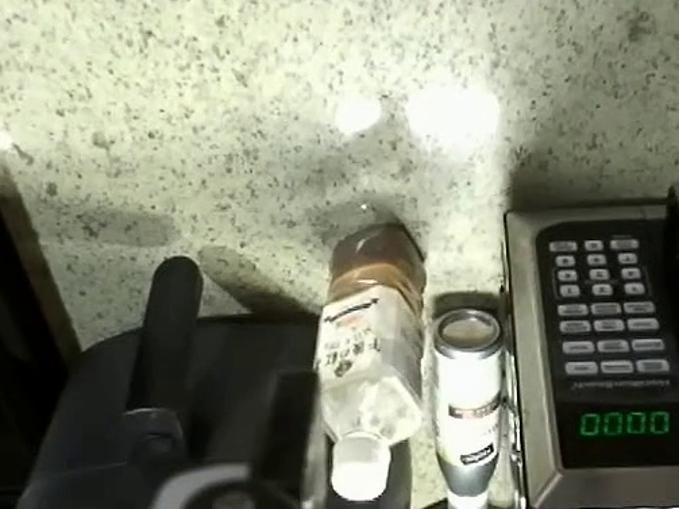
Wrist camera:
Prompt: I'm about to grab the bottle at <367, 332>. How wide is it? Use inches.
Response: about 2.5 in

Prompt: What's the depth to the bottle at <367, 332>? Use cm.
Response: about 60.4 cm

